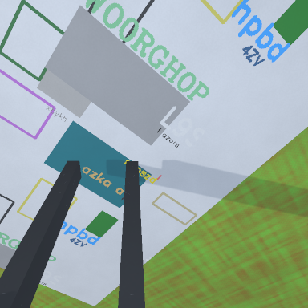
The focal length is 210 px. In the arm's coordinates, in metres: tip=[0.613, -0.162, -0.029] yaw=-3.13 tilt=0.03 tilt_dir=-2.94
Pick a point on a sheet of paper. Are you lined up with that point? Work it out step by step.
Sheet of paper: pixel (107, 111)
Spot straight below the gripper: (105, 159)
Gap right in the image ≈ 0.003 m
Gap up in the image ≈ 0.032 m
Image right, in the arm's axes = (cos(yaw), sin(yaw)) = (cos(-3.13), sin(-3.13)) = (-1.000, -0.012)
Image up, in the arm's axes = (-sin(yaw), cos(yaw)) = (0.012, -1.000)
Move = gap right × image right + gap up × image up = 0.003 × (-1.000, -0.012) + 0.032 × (0.012, -1.000) = (-0.003, -0.032) m
New position = tip + move = (0.613, -0.162) + (-0.003, -0.032) = (0.610, -0.194) m
Length of the move = √((-0.003)² + (-0.032)²) = 0.032 m
Lined up (within 0.02 m)? 0.032 ≥ 0.02, so no
